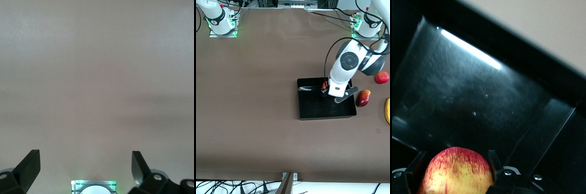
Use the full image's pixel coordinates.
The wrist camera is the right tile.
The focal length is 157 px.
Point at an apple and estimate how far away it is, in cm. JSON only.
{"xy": [456, 172], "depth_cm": 11.4}
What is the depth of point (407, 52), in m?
0.252
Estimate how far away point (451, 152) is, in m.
0.134
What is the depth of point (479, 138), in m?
0.280
